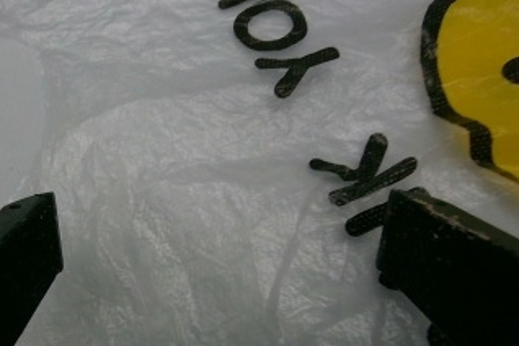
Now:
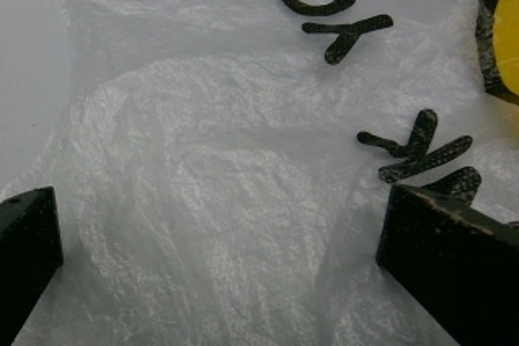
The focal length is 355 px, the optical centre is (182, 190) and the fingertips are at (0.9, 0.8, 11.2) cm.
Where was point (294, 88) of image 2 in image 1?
[248, 122]
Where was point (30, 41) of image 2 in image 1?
[9, 91]
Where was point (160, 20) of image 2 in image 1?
[125, 64]
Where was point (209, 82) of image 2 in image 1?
[169, 122]
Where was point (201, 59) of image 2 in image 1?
[161, 101]
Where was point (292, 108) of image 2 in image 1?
[246, 141]
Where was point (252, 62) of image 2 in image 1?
[207, 101]
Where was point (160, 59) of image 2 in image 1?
[124, 103]
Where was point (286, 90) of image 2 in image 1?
[240, 124]
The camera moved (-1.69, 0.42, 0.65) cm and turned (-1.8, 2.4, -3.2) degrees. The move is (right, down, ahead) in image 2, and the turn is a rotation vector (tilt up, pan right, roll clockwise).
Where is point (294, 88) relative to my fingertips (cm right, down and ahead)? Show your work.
In image 1: (248, 122)
Lens distortion: small
Without the rotation = (248, 122) rotated by (1.8, -2.4, 3.2) degrees = (237, 114)
Disparity in x = 237 - 294 = -57 px
Pixels from centre = 237 - 182 = 55 px
Depth = (focal length * move right - pixels from centre * move ahead) / disparity = (355 * (-1.69) - 55 * 0.65) / (-57) = (-599.95 - 35.75) / (-57) = -635.7 / (-57) = 11.2 cm
Right of the camera = (x - centre x) * depth / focal length = (294 - 182) * 11.2 / 355 = 3.5 cm
Down from the camera = (y - centre y) * depth / focal length = (88 - 190) * 11.2 / 355 = -3.2 cm
From the fingertips = (right, down, depth) - fingertips = (3.5, -3.2, 11.2) - (0.9, 0.8, 11.2) = (2.6, -4.0, 0.0) cm
Between the fingers? no
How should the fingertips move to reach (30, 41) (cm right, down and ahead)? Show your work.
In image 1: (9, 91)
Lens distortion: small
Without the rotation = (9, 91) rotated by (1.8, -2.4, 3.2) degrees = (-5, 66)
Disparity in x = -5 - 30 = -35 px
Pixels from centre = -5 - 182 = -187 px
Depth = (focal length * move right - pixels from centre * move ahead) / disparity = (355 * (-1.69) - (-187) * 0.65) / (-35) = (-599.95 - (-121.55)) / (-35) = -478.4 / (-35) = 13.7 cm
Right of the camera = (x - centre x) * depth / focal length = (30 - 182) * 13.7 / 355 = -5.9 cm
Down from the camera = (y - centre y) * depth / focal length = (41 - 190) * 13.7 / 355 = -5.8 cm
From the fingertips = (right, down, depth) - fingertips = (-5.9, -5.8, 13.7) - (0.9, 0.8, 11.2) = (-6.8, -6.6, 2.5) cm
Between the fingers? no
